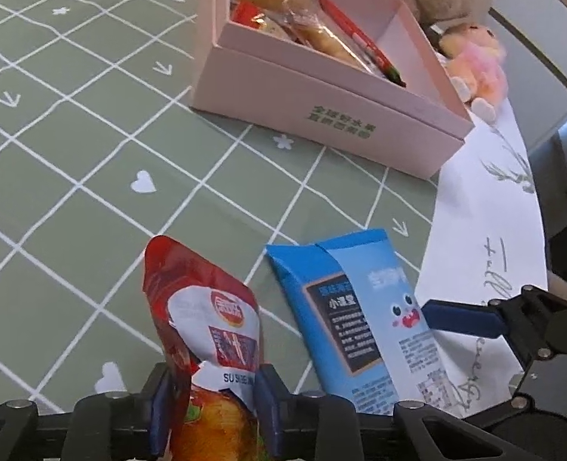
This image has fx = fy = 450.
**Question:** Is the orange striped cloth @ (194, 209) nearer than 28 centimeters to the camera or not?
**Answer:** I can't see the orange striped cloth here.

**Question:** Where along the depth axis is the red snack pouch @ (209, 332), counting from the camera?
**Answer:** 13.5 centimeters

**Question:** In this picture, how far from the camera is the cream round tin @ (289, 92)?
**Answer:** I can't see the cream round tin here.

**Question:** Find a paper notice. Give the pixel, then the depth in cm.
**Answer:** I can't see the paper notice here.

